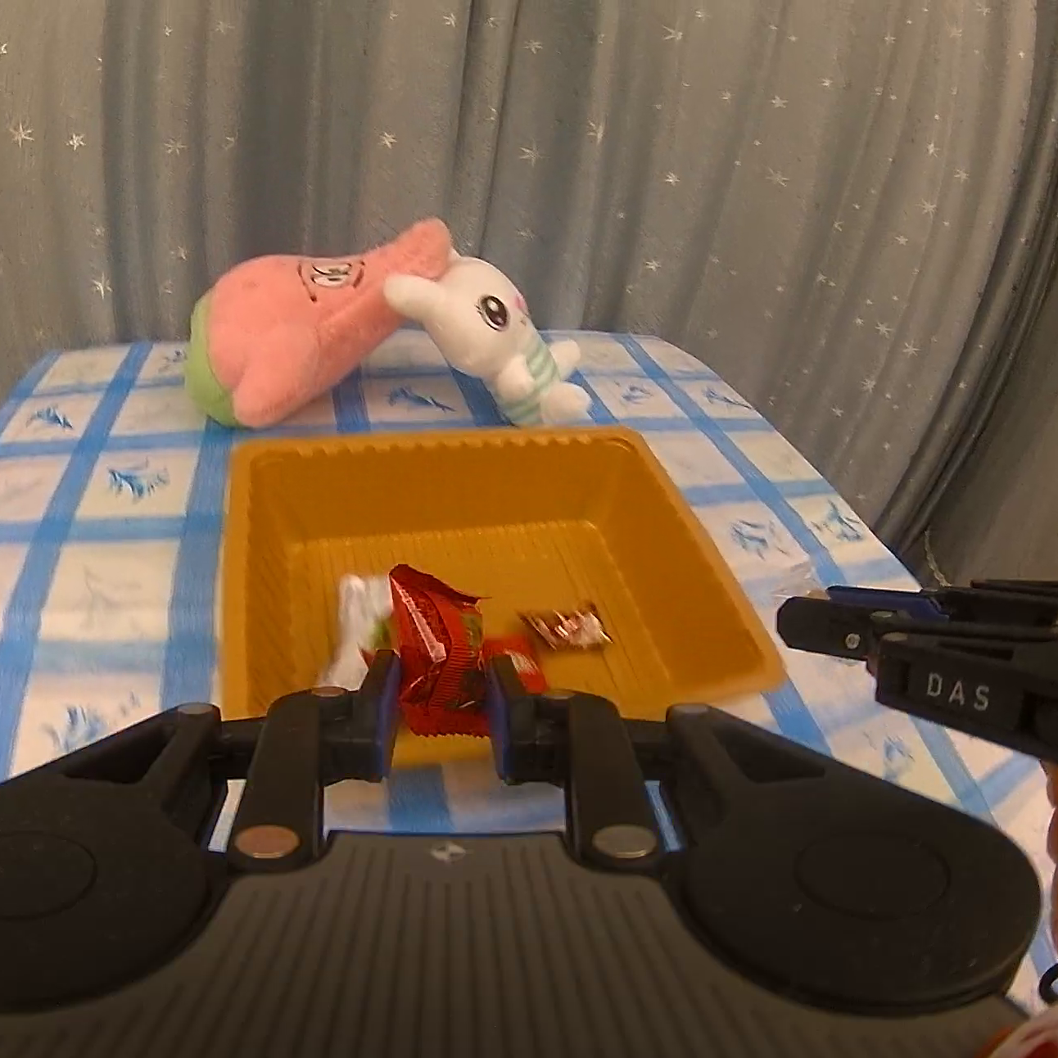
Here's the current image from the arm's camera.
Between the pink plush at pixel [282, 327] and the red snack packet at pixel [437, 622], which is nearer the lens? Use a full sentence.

Between the red snack packet at pixel [437, 622] and the pink plush at pixel [282, 327], the lens is nearest to the red snack packet.

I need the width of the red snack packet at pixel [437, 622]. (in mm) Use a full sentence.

The span of the red snack packet at pixel [437, 622] from edge to edge is 21 mm.

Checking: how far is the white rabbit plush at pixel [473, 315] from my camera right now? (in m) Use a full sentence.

Looking through the camera, the white rabbit plush at pixel [473, 315] is about 0.439 m away.

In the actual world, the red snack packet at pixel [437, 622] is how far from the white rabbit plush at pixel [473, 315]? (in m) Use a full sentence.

The Euclidean distance from the red snack packet at pixel [437, 622] to the white rabbit plush at pixel [473, 315] measures 0.337 m.

